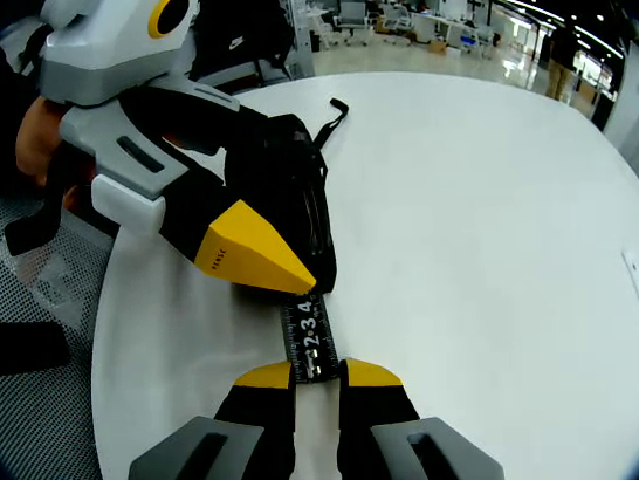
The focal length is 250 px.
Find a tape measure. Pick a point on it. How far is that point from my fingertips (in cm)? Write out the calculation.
Where the fingertips would meet: at (326, 352), depth: about 12.5 cm
Tape measure: at (309, 343), depth: about 11.0 cm
Forward = object depth - fingertip depth = 11.0 - 12.5 = -1.5 cm
Right of the fingertips: about -0.8 cm
Down from the fingertips: about -1.3 cm
Straight-line distance = sqrt(forward^2 + right^2 + down^2) = sqrt((-1.5)^2 + (-0.8)^2 + (-1.3)^2) = 2.1 cm
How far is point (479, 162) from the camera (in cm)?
21.0
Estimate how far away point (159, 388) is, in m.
0.123
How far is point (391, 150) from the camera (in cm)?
23.0
